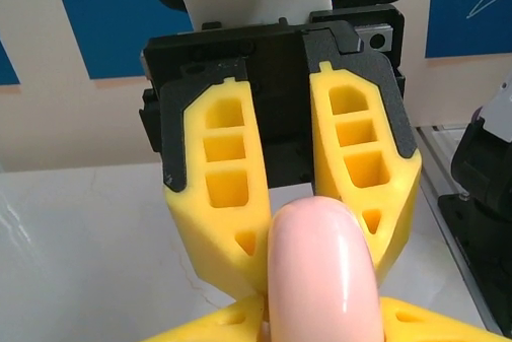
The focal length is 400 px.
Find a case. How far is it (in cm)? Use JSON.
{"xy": [323, 282], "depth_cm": 6.6}
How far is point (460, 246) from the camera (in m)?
0.454
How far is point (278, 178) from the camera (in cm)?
16.8
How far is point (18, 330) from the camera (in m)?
0.392
